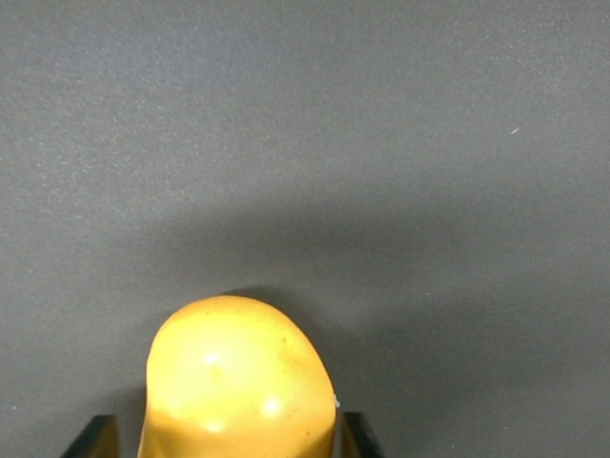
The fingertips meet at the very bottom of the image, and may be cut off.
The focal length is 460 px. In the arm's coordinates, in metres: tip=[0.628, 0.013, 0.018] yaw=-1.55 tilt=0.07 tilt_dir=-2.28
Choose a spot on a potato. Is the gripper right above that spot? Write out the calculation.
Potato: at (236, 424)
Spot straight below the gripper: (230, 450)
Error right in the picture: about 0.003 m
Error up in the picture: about 0.026 m
Picture right, in the arm's axes = (cos(yaw), sin(yaw)) = (cos(-1.55), sin(-1.55)) = (0.021, -1.000)
Picture up, in the arm's axes = (-sin(yaw), cos(yaw)) = (1.000, 0.021)
Move = error right * picture right + error up * picture up = 0.003 * (0.021, -1.000) + 0.026 * (1.000, 0.021) = (0.026, -0.002) m
New position = tip + move = (0.628, 0.013) + (0.026, -0.002) = (0.654, 0.011) m
Length of the move = sqrt(0.026^2 + (-0.002)^2) = 0.026 m
Lined up (within 0.02 m)? 0.026 >= 0.02, so no
